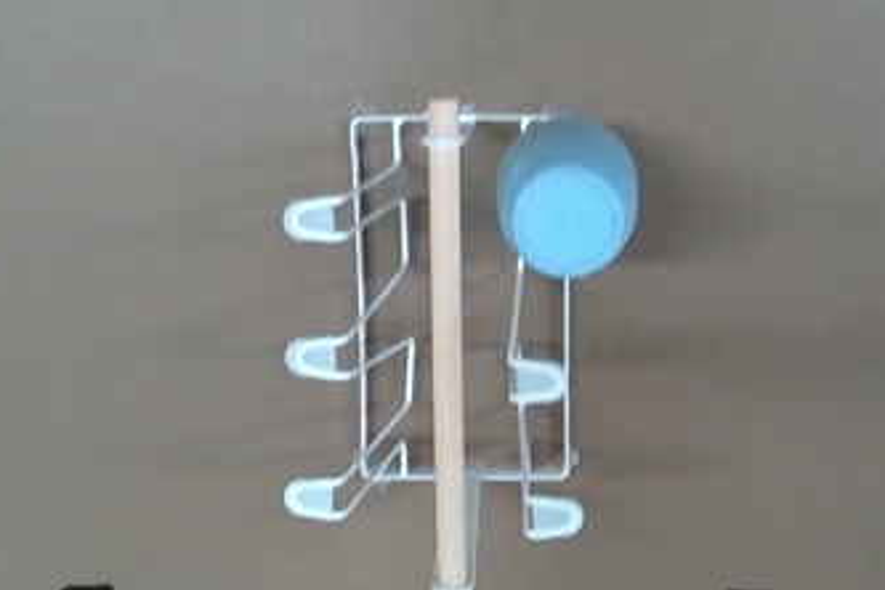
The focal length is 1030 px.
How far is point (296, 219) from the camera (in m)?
0.486
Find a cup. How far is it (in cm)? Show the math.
Position in the image: (567, 195)
Edges: (498, 197), (639, 197)
Size in pixels = 639 - 498 = 141 px
Actual size ≈ 6.6 cm
Depth = focal length * actual size / size in pixels = 1030 * 6.6 / 141 = 48.2 cm
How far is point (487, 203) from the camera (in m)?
0.638
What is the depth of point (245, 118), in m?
0.635
